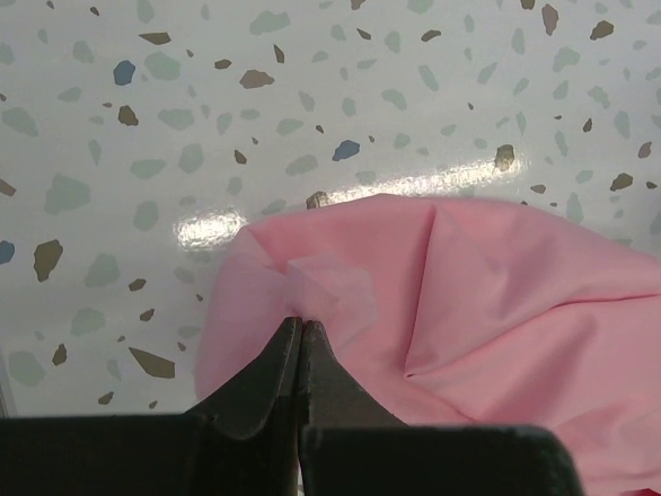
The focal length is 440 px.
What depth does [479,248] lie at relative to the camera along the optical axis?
0.923 ft

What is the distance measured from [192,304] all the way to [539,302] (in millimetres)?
216

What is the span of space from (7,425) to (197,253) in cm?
25.2

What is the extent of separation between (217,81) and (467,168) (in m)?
0.174

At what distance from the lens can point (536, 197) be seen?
30.6cm

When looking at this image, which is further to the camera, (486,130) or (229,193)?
(486,130)

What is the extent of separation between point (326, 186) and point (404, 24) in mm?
120

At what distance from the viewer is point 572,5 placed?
1.007 feet

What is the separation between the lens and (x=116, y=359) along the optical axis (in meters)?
0.272

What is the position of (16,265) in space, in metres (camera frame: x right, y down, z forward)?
(-0.191, 0.011, 0.263)

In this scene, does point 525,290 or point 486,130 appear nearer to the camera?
point 525,290

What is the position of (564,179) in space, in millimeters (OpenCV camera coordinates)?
(165, -48, 309)

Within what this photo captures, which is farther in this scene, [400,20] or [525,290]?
[400,20]

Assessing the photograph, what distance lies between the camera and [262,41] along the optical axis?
28.0 cm

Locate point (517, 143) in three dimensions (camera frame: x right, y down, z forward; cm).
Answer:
(12.9, -7.2, 30.4)

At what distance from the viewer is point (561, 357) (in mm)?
275

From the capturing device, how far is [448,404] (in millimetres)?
286

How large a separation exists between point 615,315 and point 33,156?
37.6 cm

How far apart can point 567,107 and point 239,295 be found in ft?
0.848

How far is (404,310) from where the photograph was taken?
28.1cm

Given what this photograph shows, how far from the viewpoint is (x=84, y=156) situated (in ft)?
0.877
